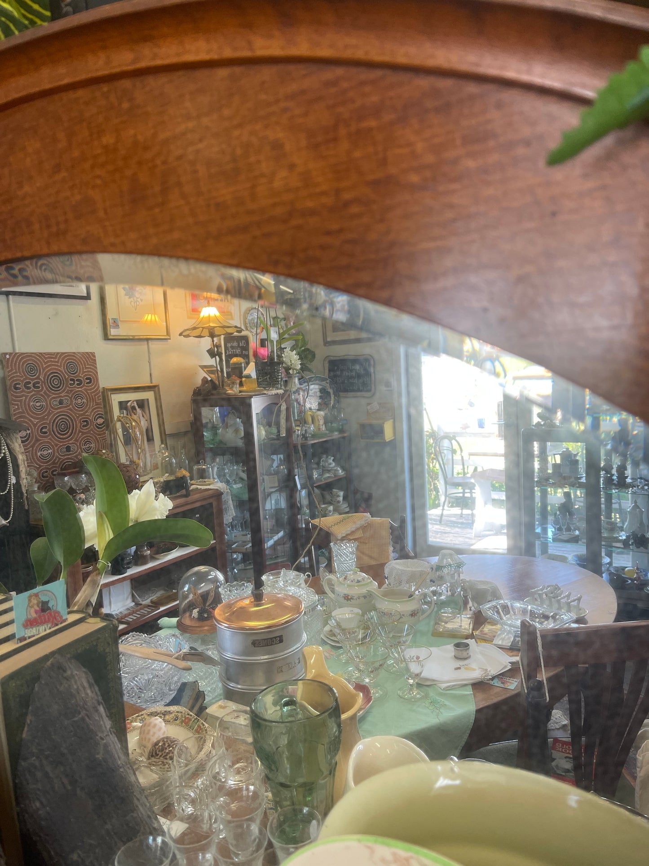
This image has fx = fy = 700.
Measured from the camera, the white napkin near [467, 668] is 175.1 cm away.
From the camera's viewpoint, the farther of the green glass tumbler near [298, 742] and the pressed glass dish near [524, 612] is the pressed glass dish.
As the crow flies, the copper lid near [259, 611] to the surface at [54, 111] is 77.7 cm.
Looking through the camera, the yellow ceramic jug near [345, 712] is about 107.4 cm away.
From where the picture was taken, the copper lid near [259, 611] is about 115.2 cm away.
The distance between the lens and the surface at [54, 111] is 78.5 cm.
